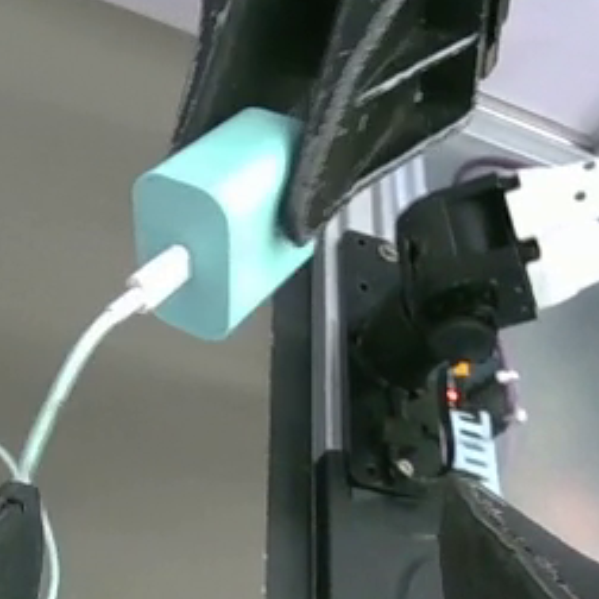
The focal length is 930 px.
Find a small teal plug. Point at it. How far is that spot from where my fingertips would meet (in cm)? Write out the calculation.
Where the fingertips would meet: pixel (236, 504), depth ≈ 14.9 cm
Small teal plug: pixel (210, 198), depth ≈ 20.2 cm
Ahead = object depth − fingertip depth = 20.2 − 14.9 = 5.3 cm
Right of the fingertips ≈ -0.5 cm
Down from the fingertips ≈ -6.0 cm
Straight-line distance = √(ahead² + right² + down²) = √(5.3² + (-0.5)² + (-6.0)²) = 8.0 cm
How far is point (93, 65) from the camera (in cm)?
65.7
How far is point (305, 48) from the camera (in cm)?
26.0
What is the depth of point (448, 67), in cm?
25.2
